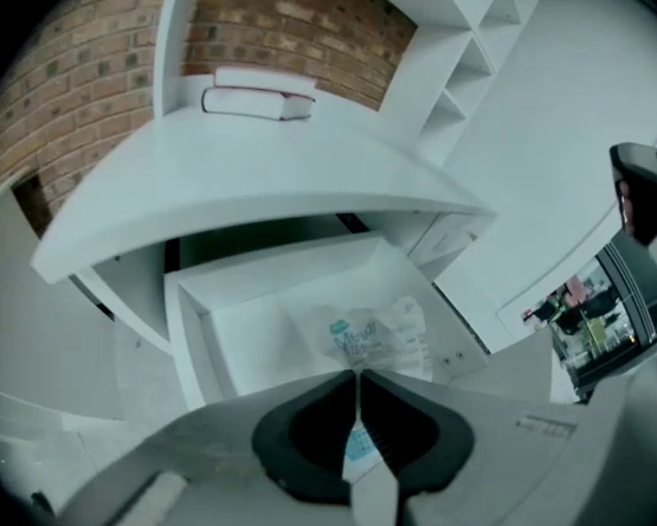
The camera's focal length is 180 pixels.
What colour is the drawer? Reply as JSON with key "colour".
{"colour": "white"}
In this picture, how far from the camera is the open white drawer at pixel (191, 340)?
14.7 cm.
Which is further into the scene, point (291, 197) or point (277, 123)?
Point (277, 123).
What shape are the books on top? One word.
Rectangular
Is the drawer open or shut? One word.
Open
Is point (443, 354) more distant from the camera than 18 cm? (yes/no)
Yes.
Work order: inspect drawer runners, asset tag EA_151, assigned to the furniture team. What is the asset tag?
The asset tag is EA_151.
